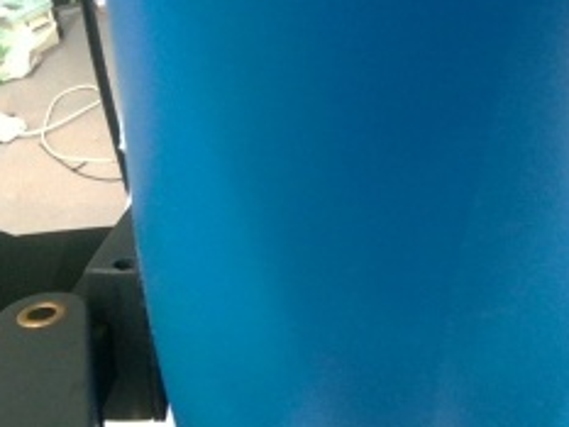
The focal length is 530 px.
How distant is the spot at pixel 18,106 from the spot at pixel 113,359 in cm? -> Roughly 235 centimeters.
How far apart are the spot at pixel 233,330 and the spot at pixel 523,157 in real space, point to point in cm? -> Best guess: 3 centimeters.
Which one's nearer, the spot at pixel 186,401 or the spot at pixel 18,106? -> The closer one is the spot at pixel 186,401.
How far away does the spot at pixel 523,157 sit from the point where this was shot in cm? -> 4 centimeters.
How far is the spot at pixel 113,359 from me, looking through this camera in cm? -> 8 centimeters from the camera.
